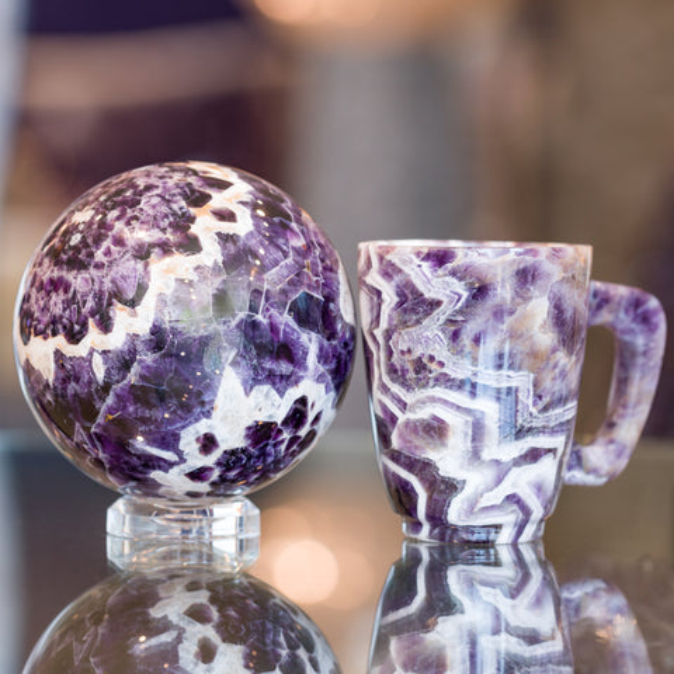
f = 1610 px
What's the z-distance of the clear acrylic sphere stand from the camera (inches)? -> 19.9 inches
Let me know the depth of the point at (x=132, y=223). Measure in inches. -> 18.7 inches
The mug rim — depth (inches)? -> 19.5 inches
